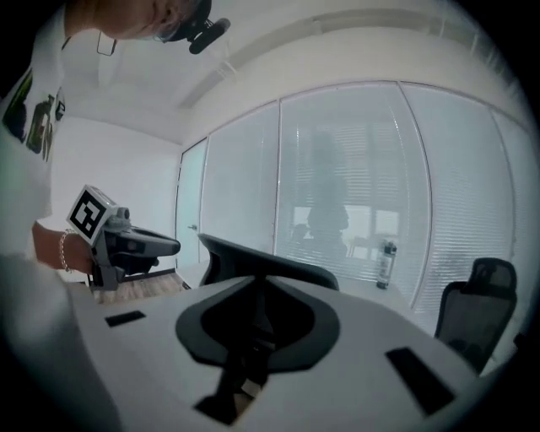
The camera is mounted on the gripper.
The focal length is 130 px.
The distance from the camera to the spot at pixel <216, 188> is 140 cm.
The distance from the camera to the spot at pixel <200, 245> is 156 cm.
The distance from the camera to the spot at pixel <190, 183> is 178 cm.
